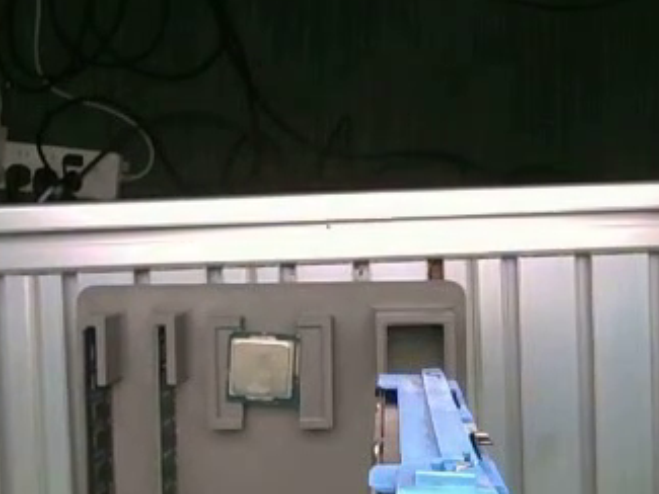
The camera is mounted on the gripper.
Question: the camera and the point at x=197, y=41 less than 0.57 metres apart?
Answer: no

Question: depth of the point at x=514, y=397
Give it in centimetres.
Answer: 42.8 centimetres

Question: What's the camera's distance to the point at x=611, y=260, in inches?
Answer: 16.6 inches

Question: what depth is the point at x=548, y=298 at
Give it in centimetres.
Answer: 42.6 centimetres

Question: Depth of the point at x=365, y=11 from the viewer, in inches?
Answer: 49.3 inches

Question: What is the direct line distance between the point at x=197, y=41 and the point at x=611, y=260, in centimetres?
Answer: 98.2 centimetres

